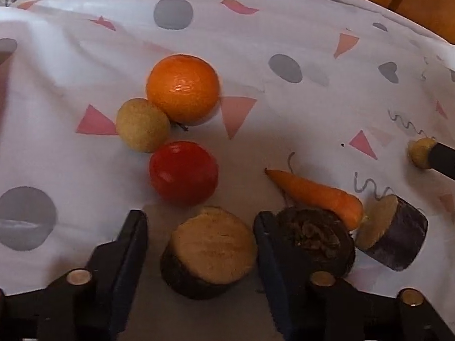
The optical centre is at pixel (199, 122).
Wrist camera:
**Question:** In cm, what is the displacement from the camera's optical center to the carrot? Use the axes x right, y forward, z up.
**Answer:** (5.7, 15.1, -3.0)

